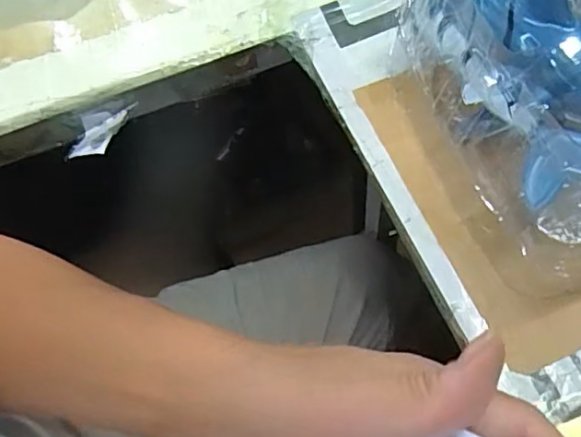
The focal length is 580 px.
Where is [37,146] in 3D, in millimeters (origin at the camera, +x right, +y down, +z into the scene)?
(-192, -58, 451)

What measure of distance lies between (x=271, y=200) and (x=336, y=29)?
581 mm

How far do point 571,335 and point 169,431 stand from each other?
21.6 cm

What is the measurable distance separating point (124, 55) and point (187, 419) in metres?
0.275

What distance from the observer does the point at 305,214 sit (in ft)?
3.233

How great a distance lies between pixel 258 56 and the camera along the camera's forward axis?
0.456 metres

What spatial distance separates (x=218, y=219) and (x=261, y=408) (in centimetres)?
70.6

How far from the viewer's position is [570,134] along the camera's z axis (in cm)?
30.2

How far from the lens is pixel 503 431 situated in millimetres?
233

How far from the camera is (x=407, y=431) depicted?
213mm

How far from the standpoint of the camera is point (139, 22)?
44.7 centimetres

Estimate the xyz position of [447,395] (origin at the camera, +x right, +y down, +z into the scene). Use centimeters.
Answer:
(5.5, 5.9, 20.6)

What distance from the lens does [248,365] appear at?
0.831 feet

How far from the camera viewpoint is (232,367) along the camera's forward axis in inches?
10.18

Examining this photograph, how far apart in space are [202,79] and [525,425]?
0.327m

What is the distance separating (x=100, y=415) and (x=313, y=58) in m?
0.263

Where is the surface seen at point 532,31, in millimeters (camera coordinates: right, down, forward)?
(147, -113, 331)

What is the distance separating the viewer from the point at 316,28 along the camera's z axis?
42.5 centimetres
